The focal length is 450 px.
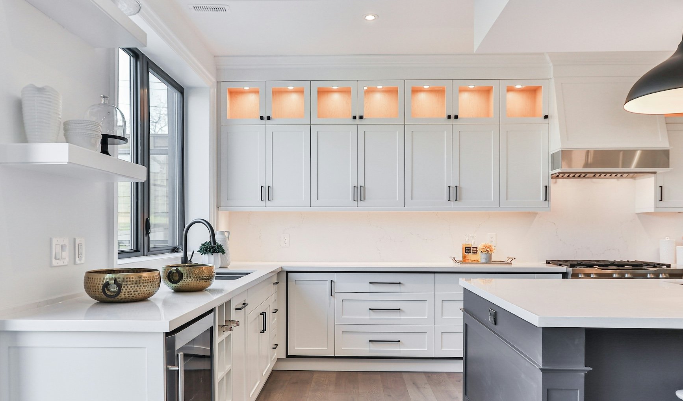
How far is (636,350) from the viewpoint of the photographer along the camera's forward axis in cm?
158

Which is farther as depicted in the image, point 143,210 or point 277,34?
point 277,34

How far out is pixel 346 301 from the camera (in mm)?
3544

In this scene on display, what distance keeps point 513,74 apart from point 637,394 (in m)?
2.81

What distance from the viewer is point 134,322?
1.40 metres

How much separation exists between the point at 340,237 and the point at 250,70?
1.63 metres

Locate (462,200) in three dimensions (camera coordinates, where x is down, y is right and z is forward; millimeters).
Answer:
(-1, 1008, 3748)

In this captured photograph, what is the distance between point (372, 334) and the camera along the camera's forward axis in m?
3.54

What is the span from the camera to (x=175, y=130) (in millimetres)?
3582

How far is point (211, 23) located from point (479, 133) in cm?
222

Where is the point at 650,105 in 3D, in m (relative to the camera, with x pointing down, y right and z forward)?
(-0.48, 1.58, 2.28)

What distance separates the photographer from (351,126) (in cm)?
380

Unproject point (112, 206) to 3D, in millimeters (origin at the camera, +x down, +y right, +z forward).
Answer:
(31, -1058, 2137)

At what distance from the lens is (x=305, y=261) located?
410 centimetres

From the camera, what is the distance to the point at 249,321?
103 inches

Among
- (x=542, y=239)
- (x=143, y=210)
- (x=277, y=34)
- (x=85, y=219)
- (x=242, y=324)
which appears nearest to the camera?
(x=85, y=219)

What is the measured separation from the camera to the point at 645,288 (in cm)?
209

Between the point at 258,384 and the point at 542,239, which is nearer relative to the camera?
the point at 258,384

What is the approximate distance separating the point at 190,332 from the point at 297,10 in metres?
2.23

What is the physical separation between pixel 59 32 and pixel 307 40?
1.97 m

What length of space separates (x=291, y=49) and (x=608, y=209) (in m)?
3.07

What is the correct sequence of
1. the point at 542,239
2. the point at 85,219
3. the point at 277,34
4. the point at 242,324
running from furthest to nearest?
1. the point at 542,239
2. the point at 277,34
3. the point at 242,324
4. the point at 85,219
